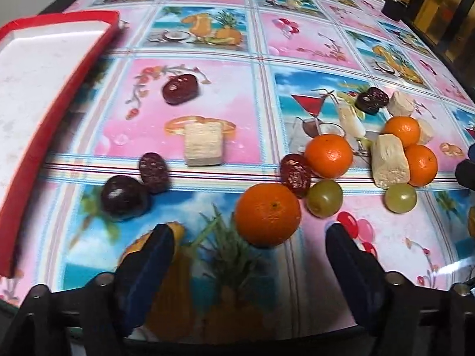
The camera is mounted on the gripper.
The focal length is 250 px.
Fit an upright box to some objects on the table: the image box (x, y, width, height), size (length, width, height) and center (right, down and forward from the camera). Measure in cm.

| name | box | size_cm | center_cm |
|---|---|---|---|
| green grape | [306, 180, 37, 38] | [2.1, 2.1, 2.0] | [5.5, 1.6, 15.8] |
| beige food cube | [184, 122, 39, 44] | [2.3, 1.9, 2.7] | [-2.2, -1.9, 16.3] |

